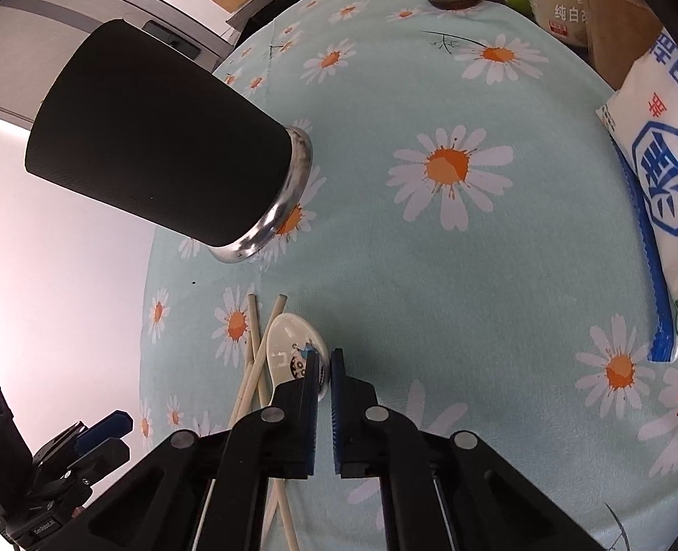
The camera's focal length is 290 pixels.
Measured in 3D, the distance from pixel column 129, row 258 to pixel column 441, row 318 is 156.3 centimetres.
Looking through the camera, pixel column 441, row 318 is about 10.8 centimetres away.
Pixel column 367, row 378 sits 11.8 centimetres from the camera.
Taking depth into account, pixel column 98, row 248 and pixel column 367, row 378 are 152.3 centimetres apart.
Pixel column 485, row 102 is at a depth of 11.8 centimetres.
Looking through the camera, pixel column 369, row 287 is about 13.1 centimetres away.
